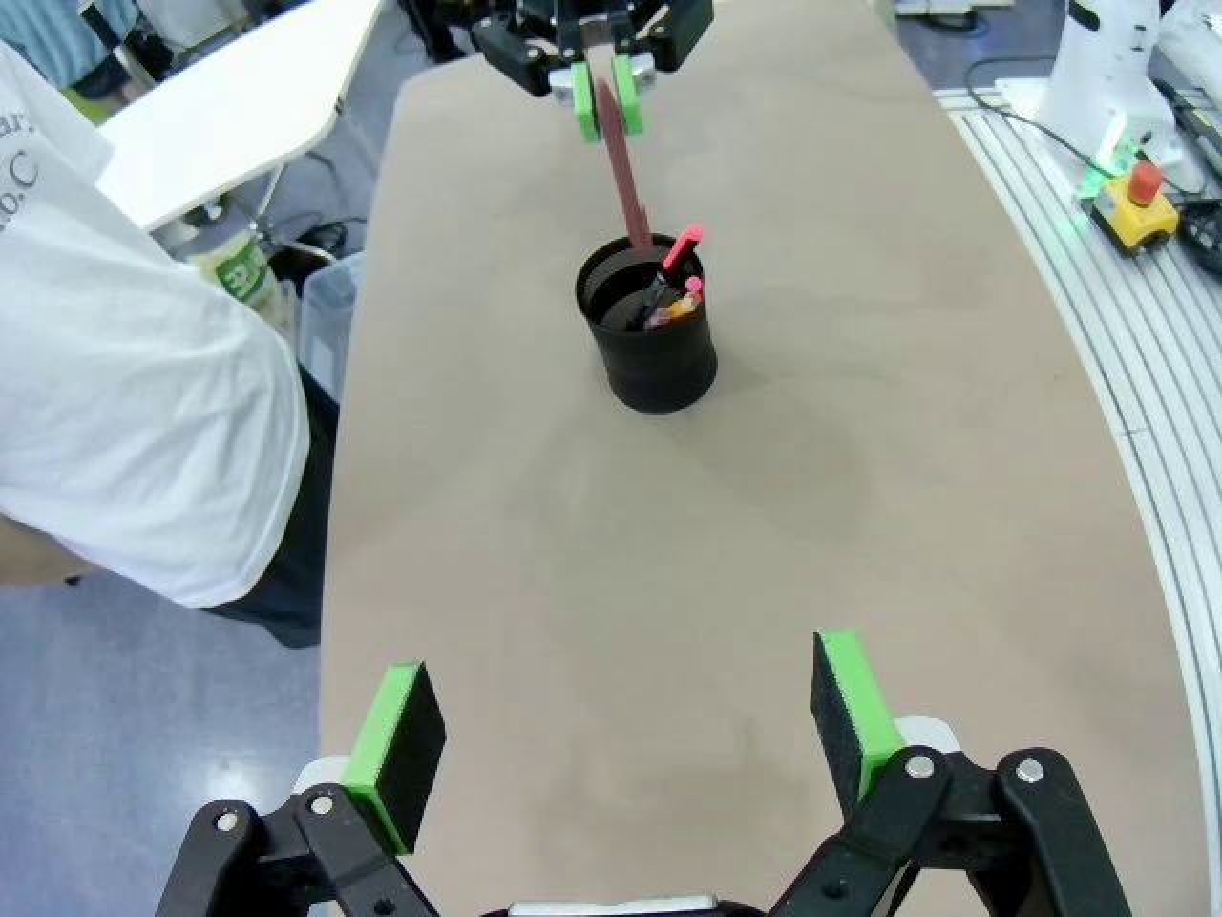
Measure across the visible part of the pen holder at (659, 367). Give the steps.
Actual size ≈ 12.5 cm
Edges: (617, 241), (684, 408)
Apparent size = √((684 − 617)² + (408 − 241)²) = 180 px
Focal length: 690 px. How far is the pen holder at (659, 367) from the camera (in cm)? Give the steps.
Depth = focal length × actual size / apparent size = 690 × 12.5 / 180 = 47.9 cm
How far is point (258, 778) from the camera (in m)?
1.427
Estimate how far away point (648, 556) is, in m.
0.456
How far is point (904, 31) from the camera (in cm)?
191.8
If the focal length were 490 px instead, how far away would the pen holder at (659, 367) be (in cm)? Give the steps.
Depth = focal length × actual size / apparent size = 490 × 12.5 / 180 = 34.0 cm
